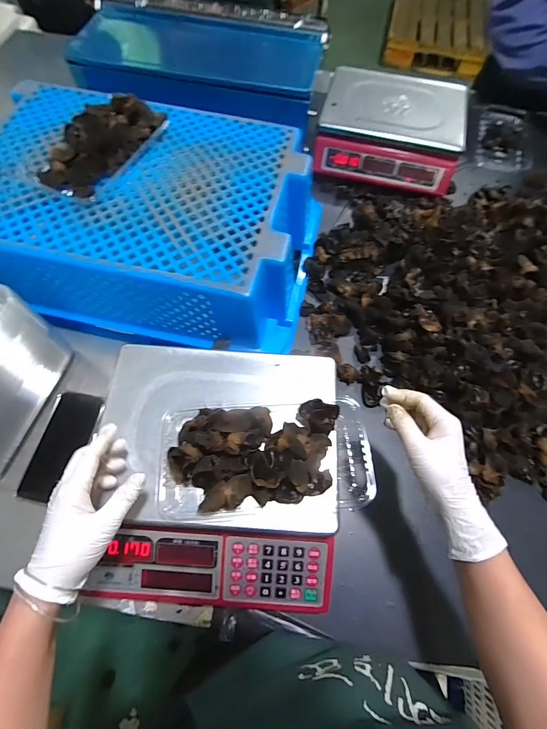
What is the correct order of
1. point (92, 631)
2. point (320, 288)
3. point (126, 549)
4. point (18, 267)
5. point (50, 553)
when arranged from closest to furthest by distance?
point (50, 553)
point (126, 549)
point (18, 267)
point (320, 288)
point (92, 631)

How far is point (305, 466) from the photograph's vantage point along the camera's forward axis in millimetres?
368

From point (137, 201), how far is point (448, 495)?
0.549 meters

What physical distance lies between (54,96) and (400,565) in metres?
0.950

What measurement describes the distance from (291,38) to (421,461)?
34.42 inches

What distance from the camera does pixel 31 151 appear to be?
54.1 centimetres

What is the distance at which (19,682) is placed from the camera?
0.264 metres

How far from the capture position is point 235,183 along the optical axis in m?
0.527

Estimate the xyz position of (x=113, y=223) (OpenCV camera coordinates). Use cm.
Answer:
(-22.9, -20.1, 48.7)

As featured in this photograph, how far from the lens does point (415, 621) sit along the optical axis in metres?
0.438

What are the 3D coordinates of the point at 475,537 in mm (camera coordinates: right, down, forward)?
(183, 157, 311)

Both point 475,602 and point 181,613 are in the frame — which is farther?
point 181,613

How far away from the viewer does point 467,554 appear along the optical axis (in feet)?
1.028

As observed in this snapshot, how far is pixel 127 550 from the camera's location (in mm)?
401

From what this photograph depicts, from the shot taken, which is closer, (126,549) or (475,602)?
(475,602)

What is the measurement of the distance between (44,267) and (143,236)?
150 millimetres

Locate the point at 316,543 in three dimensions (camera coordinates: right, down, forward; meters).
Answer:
(0.050, 0.210, 0.401)

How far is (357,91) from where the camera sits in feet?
2.419

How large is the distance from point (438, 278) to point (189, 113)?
51.7 cm

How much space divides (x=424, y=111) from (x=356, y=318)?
485mm

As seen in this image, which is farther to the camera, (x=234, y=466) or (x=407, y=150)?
(x=407, y=150)

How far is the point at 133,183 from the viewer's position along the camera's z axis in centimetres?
52.1

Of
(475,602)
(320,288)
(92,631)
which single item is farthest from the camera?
(92,631)
